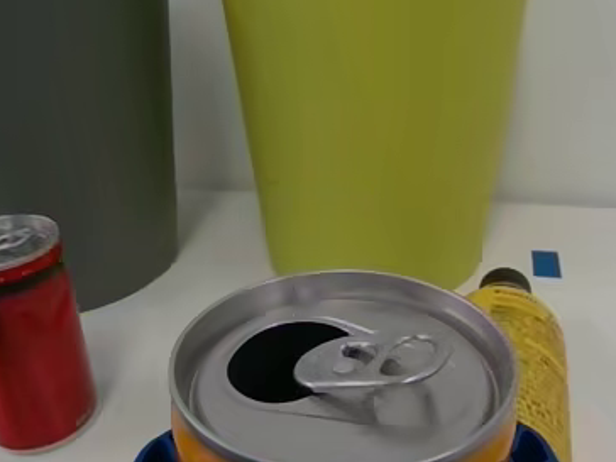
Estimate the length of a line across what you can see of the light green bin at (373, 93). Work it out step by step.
True size ≈ 16.3 cm
Edge pixels: (242, 104), (508, 104)
Size in pixels = 508 - 242 = 266 px
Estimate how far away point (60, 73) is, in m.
0.36
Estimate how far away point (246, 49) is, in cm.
38.3
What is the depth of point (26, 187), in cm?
37.3
